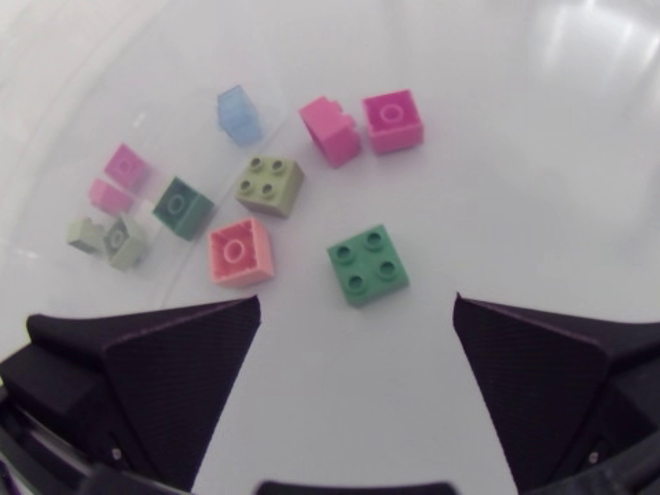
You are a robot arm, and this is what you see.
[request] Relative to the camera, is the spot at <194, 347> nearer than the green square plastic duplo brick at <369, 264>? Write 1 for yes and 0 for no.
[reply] 1
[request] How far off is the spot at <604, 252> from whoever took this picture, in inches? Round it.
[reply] about 5 in
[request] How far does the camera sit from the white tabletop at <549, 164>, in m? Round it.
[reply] about 0.15 m
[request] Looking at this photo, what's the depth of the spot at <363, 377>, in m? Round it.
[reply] about 0.15 m
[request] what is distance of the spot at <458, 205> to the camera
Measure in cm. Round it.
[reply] about 16 cm
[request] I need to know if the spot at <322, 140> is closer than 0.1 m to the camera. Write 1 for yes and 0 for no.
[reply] 0
